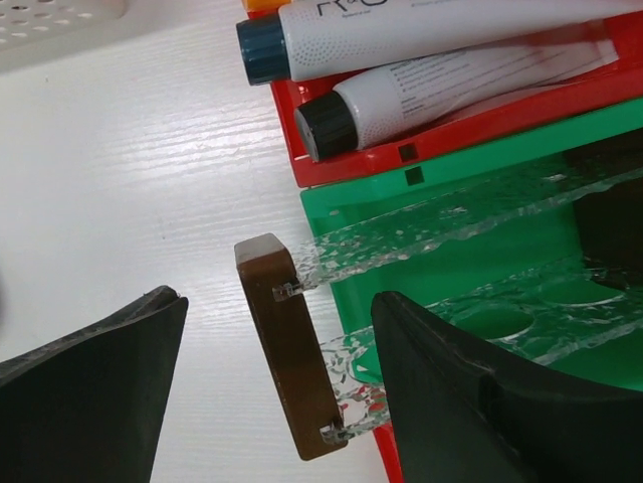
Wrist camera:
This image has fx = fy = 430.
the point at (612,179) vs the point at (578,290) closest: the point at (612,179)
camera proximity the point at (196,397) vs the point at (286,284): the point at (286,284)
distance camera to the point at (344,180): 196 millimetres
distance the point at (612,179) to the point at (286,284): 120 millimetres
